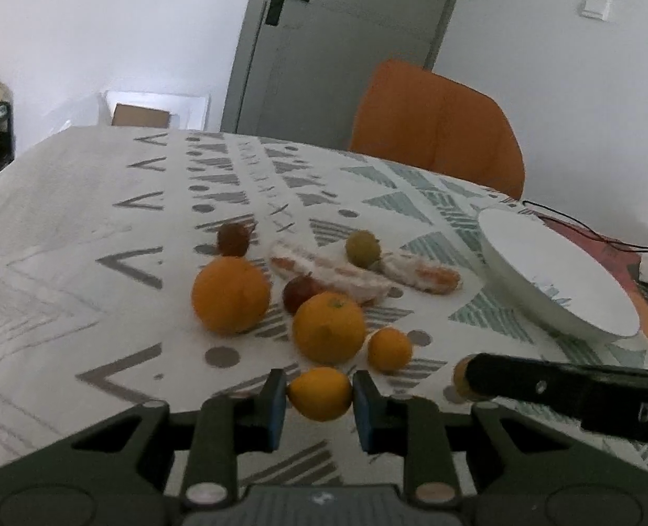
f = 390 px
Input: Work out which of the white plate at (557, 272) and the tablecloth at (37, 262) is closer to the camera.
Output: The tablecloth.
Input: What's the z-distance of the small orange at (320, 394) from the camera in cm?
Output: 12.8 centimeters.
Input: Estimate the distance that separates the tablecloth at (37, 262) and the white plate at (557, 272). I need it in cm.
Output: 47.6 centimeters.
